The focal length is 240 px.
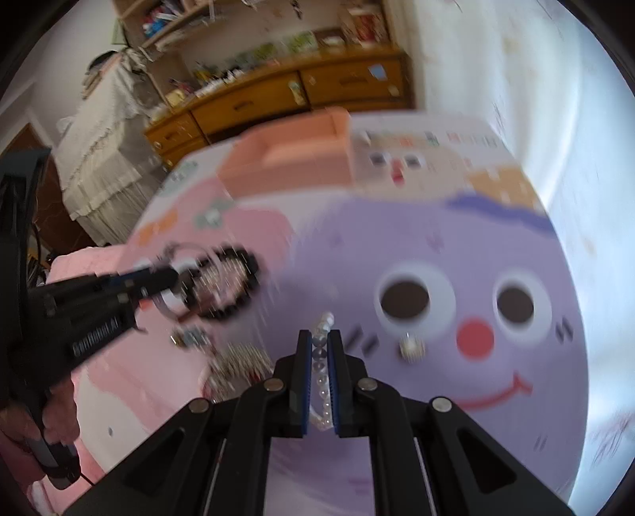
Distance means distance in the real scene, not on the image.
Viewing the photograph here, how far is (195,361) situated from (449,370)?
0.721 ft

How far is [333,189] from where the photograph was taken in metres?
0.271

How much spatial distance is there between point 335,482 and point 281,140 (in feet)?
1.427

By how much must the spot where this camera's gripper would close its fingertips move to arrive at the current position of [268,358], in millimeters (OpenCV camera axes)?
(-42, 32, 57)

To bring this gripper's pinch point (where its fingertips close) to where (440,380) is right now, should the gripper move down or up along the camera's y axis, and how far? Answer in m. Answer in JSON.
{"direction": "down", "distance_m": 0.039}

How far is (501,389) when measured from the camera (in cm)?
12.5

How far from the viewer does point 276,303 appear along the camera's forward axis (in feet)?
0.697

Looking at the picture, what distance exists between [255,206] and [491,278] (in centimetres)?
27.4

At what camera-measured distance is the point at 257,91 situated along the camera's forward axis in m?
0.672

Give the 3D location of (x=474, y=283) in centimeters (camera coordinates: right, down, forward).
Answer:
(13.1, 0.9, 17.3)

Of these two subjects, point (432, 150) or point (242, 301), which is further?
point (432, 150)

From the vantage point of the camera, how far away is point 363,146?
12.09 inches

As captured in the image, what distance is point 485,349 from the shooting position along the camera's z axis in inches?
5.71

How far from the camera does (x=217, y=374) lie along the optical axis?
18.9 centimetres

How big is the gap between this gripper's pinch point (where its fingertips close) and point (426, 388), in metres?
0.089

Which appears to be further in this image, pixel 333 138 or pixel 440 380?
pixel 333 138

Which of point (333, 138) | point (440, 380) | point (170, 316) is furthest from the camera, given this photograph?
point (333, 138)

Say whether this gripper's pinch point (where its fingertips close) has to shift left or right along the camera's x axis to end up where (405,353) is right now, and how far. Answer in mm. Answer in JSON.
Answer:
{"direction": "right", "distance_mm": 62}

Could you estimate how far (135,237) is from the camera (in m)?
0.364

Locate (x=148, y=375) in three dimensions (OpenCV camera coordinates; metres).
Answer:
(-0.191, 0.114, 0.206)

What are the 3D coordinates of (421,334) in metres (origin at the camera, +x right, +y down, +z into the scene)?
(0.077, 0.045, 0.167)

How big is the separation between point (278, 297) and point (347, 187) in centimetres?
14.8

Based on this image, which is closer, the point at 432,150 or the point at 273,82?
the point at 432,150

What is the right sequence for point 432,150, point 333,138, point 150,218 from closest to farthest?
point 432,150 < point 333,138 < point 150,218

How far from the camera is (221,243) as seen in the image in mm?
275

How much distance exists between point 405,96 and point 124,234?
1.898m

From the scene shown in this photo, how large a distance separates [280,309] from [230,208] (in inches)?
6.97
